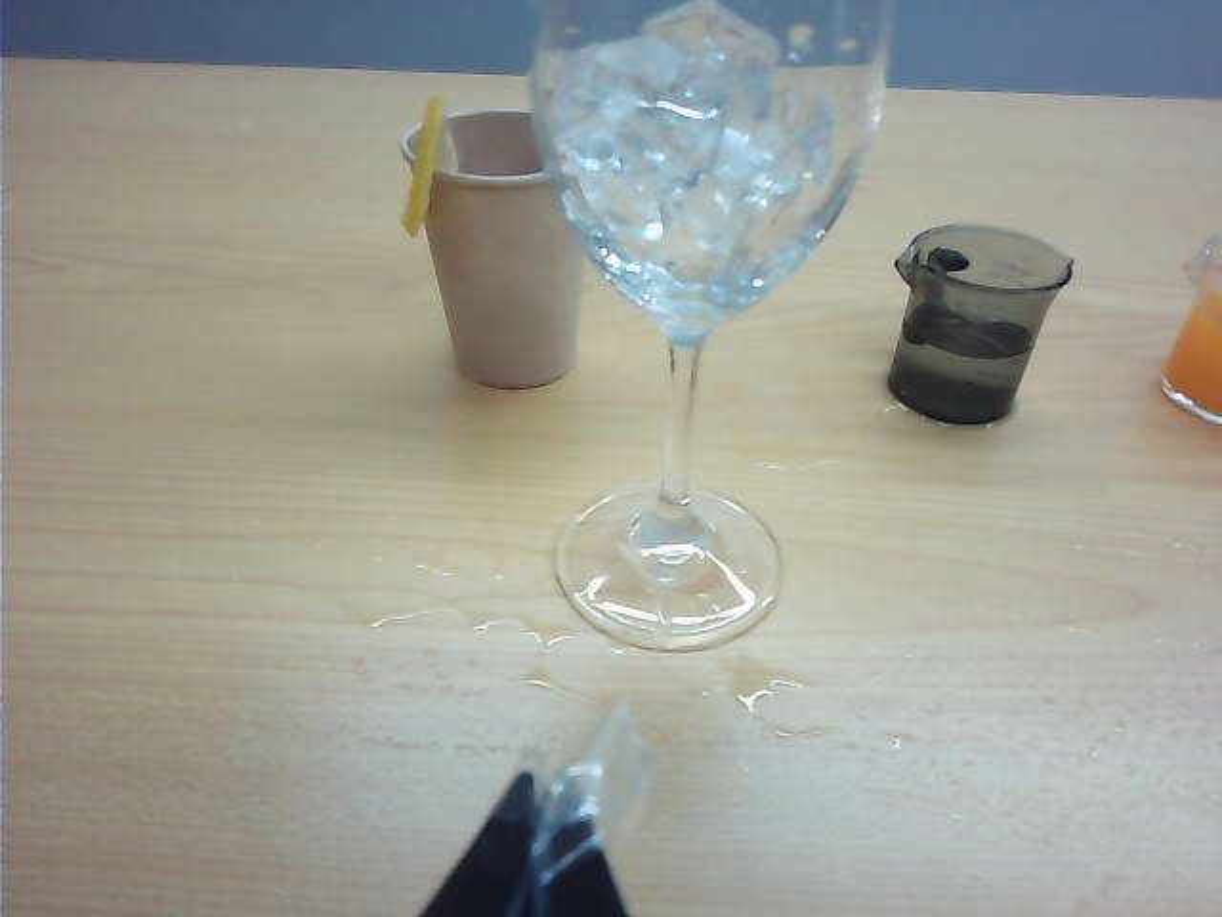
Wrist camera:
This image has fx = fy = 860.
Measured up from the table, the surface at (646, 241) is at 12.4 cm.
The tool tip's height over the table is 11.4 cm.
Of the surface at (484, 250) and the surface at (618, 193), the surface at (618, 193) is higher.
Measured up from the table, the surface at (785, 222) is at 12.8 cm.
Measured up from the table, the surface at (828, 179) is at 13.7 cm.
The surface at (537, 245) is 6.5 cm above the table.
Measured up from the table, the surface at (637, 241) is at 12.4 cm.
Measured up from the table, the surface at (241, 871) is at 0.0 cm.
